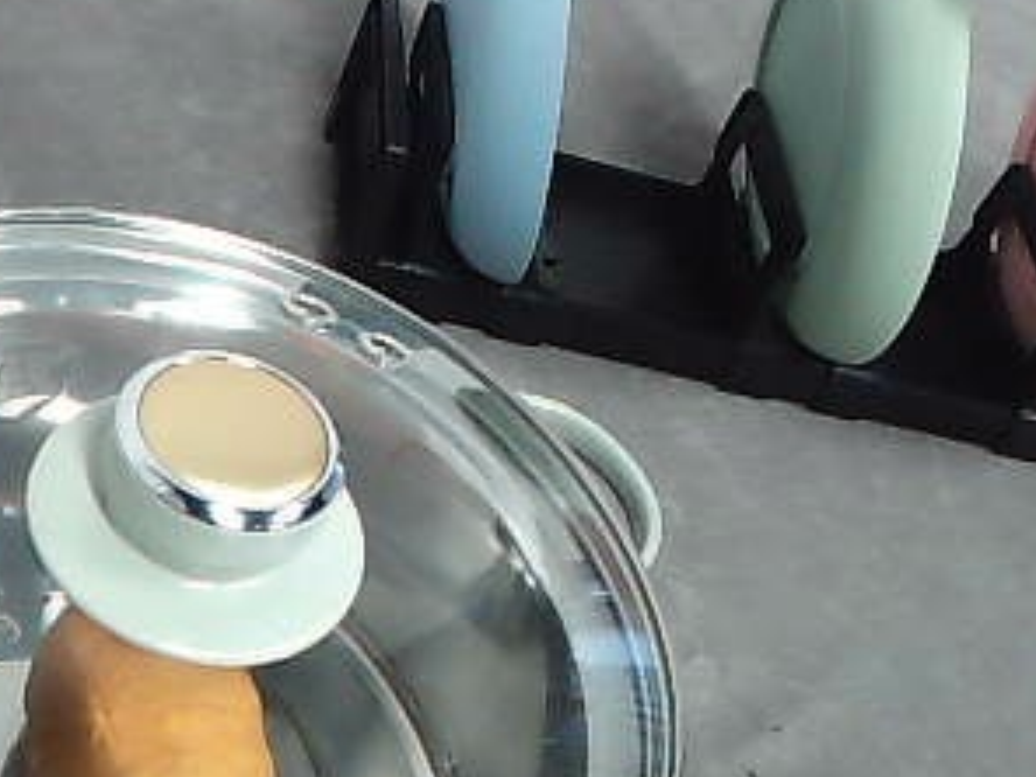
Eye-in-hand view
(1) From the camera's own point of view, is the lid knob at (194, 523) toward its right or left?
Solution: left
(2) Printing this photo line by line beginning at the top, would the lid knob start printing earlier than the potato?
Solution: yes
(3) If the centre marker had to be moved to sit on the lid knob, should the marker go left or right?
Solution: left
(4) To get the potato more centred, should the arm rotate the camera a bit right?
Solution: no
